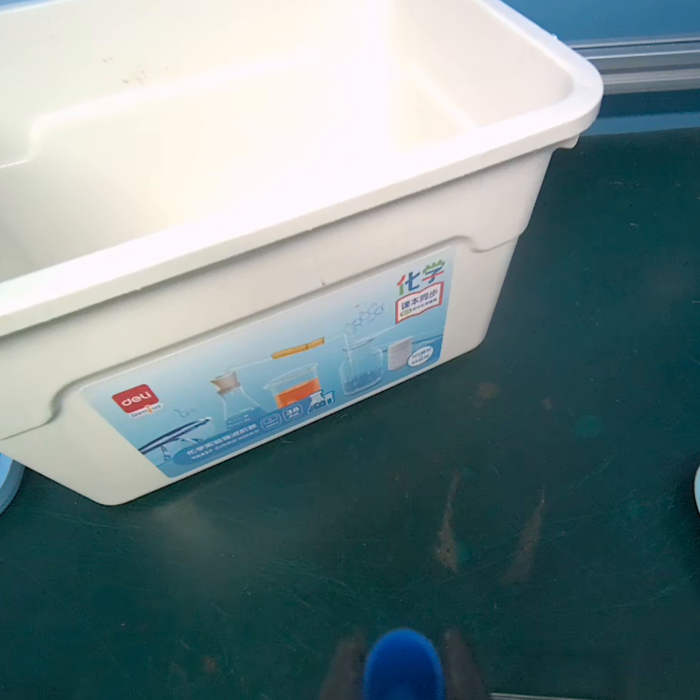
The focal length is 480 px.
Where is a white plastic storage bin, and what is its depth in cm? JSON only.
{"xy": [106, 213], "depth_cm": 34.1}
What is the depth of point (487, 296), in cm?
28.7
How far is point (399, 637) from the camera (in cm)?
8.8
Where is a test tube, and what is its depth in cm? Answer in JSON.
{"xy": [404, 674], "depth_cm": 7.9}
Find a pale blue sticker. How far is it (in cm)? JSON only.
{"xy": [196, 405], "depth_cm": 23.8}
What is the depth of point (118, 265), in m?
0.155
